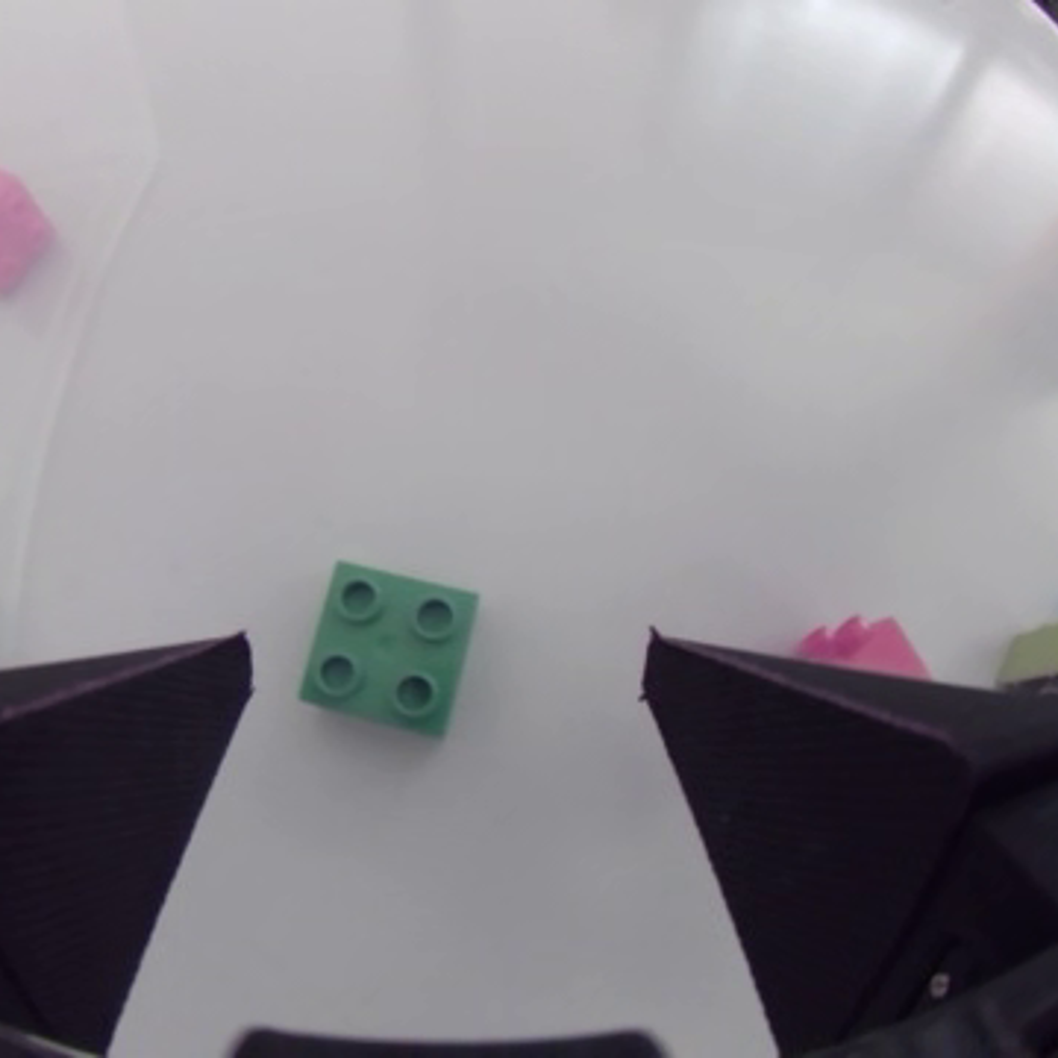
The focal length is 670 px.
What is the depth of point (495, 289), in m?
0.185
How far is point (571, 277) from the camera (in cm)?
18.6
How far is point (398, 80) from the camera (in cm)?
22.1
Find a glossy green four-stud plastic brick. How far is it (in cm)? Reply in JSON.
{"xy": [401, 645], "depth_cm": 13.3}
